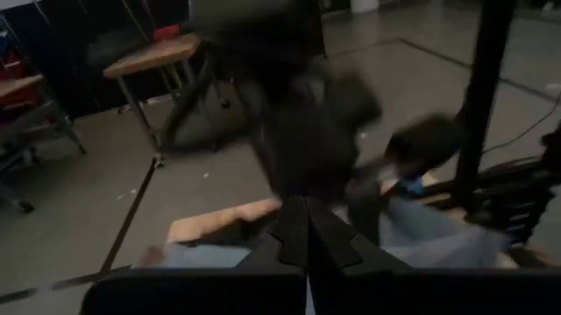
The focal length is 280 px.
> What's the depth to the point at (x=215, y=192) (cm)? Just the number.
229.1
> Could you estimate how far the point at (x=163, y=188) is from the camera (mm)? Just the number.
2513
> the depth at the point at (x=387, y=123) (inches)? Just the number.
102.0
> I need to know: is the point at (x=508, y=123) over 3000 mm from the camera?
Nope.
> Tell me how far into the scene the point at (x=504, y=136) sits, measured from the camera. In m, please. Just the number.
2.137
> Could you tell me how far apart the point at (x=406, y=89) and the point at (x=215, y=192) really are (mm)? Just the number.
2287
